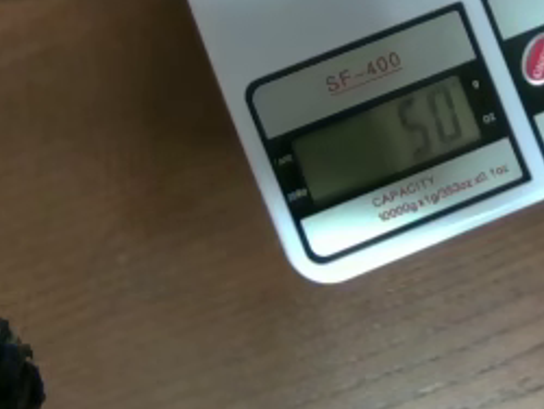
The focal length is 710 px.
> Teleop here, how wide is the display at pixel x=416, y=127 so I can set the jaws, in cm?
About 1.9 cm.
